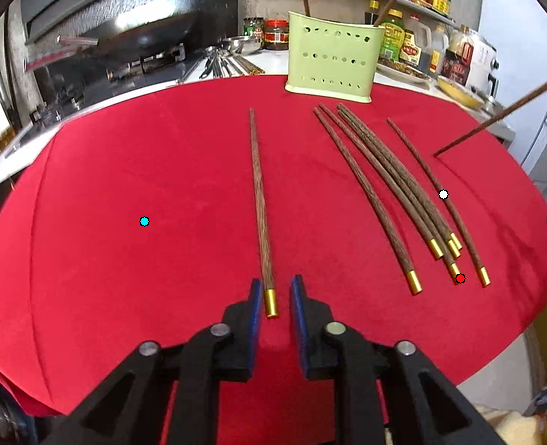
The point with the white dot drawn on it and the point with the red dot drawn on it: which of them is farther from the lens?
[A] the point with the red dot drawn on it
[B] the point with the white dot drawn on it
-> [B]
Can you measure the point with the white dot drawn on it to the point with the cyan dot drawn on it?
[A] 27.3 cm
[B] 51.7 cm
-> [A]
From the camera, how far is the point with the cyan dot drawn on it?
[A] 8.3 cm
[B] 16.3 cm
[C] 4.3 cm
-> [B]
